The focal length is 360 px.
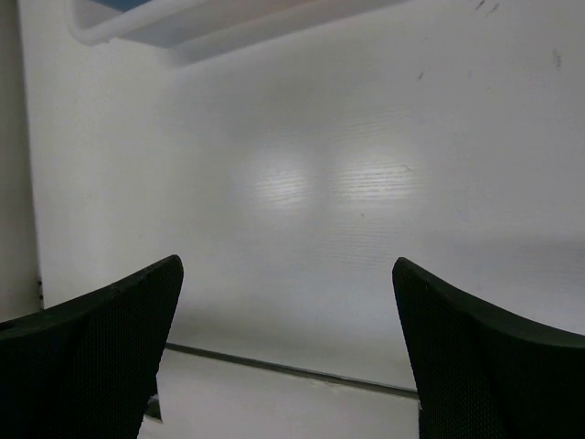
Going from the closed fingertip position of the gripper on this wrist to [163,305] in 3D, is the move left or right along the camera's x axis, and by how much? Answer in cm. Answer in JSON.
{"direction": "left", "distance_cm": 4.3}

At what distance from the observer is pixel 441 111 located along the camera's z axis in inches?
14.46

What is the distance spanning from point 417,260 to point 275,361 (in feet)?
0.772

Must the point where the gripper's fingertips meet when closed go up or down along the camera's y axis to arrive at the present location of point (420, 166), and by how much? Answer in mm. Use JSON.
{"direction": "up", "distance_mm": 72}

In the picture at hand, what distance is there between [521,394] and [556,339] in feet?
0.042

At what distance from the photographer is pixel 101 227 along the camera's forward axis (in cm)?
62.5

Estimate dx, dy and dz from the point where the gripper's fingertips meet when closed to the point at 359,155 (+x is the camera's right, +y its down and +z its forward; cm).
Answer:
(7.3, -8.8, 26.0)

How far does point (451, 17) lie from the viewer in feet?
1.173

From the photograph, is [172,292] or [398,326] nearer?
[172,292]

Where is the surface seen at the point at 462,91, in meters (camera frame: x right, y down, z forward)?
(0.163, -0.126, 0.357)

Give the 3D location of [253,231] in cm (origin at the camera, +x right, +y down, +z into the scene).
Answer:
(-6.3, 2.0, 48.0)

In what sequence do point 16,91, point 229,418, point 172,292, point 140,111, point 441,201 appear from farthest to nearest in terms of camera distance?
point 16,91, point 140,111, point 229,418, point 441,201, point 172,292

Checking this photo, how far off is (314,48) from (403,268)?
1.202 ft

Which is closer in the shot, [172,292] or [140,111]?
[172,292]

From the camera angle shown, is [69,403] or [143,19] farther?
[143,19]

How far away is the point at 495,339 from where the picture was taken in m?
0.070

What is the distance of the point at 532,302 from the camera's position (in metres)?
0.341

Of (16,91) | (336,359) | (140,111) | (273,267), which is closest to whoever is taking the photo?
(336,359)

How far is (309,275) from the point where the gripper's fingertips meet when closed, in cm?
30.3

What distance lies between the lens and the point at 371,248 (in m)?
0.409

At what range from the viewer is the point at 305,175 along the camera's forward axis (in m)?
0.441

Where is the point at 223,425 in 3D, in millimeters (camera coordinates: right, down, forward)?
(-113, 305, 520)

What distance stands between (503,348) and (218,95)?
1.613 ft

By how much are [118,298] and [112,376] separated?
2.0 cm

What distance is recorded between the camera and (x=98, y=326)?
3.46 inches

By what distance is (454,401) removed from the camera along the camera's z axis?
0.291 ft

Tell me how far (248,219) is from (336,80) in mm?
208
